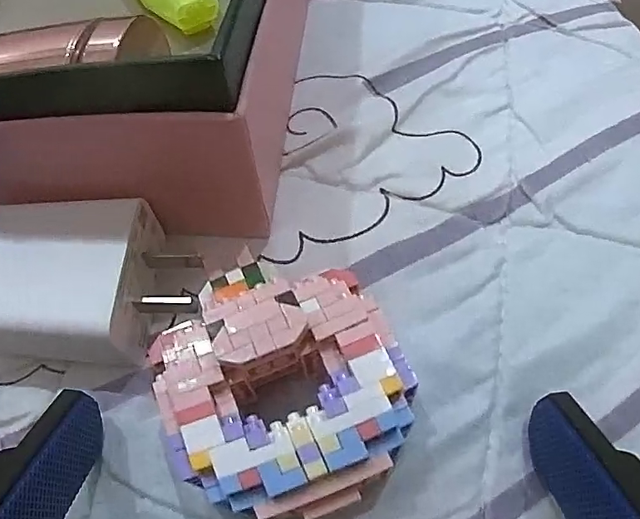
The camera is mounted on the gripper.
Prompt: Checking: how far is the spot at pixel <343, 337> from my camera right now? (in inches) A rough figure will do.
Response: About 4in.

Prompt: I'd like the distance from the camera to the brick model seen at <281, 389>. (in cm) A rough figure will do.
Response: About 11cm.

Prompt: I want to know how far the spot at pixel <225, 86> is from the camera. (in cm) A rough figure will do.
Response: About 10cm.

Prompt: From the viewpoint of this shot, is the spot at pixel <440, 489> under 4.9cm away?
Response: No.

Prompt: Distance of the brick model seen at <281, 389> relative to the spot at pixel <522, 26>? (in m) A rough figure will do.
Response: About 0.17m.

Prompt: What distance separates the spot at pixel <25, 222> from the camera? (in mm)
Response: About 121mm.

